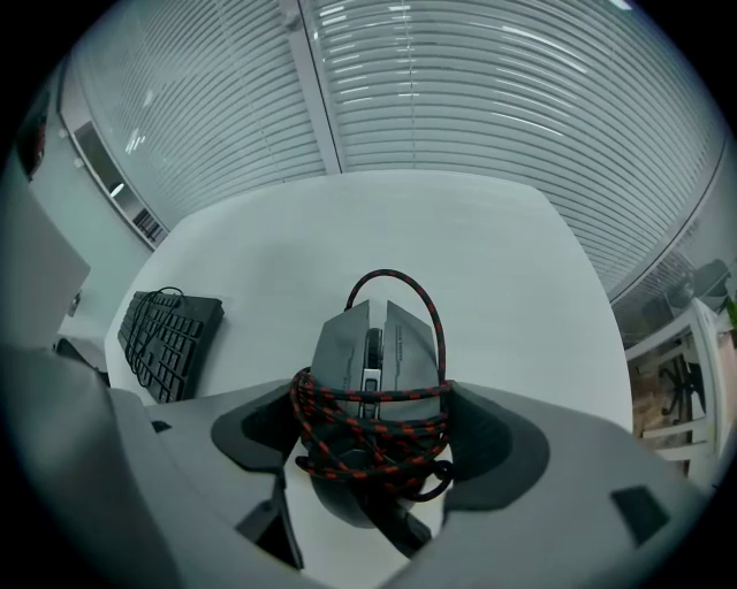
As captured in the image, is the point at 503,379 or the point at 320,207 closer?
the point at 503,379

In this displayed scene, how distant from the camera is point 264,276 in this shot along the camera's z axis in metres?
0.193

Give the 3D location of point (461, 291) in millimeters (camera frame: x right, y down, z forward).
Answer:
(82, -3, 145)

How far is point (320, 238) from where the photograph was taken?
0.686ft

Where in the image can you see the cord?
(346, 421)

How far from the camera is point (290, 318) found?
158 millimetres

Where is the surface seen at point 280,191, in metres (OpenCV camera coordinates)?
(-0.197, -0.229, 0.323)

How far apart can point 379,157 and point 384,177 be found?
0.177ft

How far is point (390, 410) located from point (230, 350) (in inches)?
6.82

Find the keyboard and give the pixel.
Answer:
(167,339)

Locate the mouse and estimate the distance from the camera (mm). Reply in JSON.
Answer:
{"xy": [373, 346], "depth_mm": 107}

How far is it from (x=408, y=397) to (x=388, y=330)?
0.041 metres

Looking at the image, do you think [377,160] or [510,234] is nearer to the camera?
[510,234]

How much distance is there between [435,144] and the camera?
244 millimetres

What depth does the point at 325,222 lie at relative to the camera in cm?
22.7

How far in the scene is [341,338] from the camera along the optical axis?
4.21 inches

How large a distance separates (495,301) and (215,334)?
29.8 cm

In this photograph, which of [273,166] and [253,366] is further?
[273,166]

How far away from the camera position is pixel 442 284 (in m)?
0.152

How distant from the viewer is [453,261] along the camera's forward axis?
0.534ft
